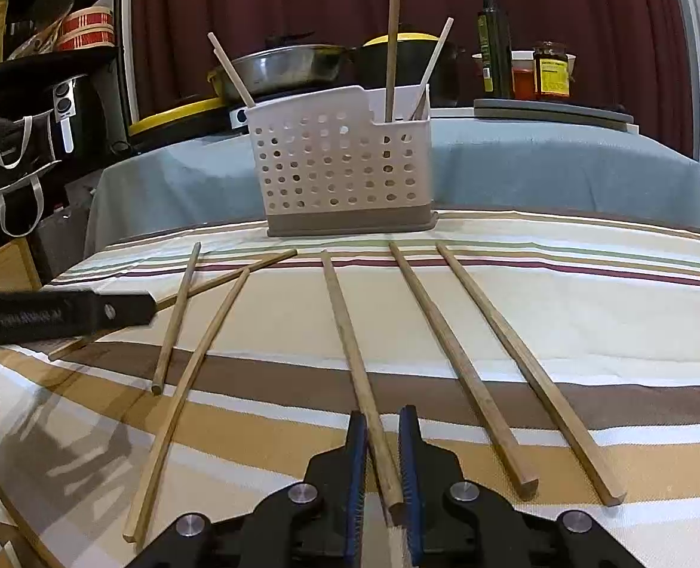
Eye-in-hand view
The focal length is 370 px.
1. If you measured from the camera, how much farther would the point at (344, 230) be than the point at (190, 345)?
6.0 inches
2. Estimate the distance that separates the point at (197, 525) and the point at (479, 343).
5.8 inches
3. Find the depth of the point at (211, 438).
5.4 inches
4. The point at (344, 230) is how far from the point at (66, 298)?
10.9 inches
5. Which of the point at (341, 373) and the point at (66, 298) is at the greater distance from the camera?
The point at (341, 373)
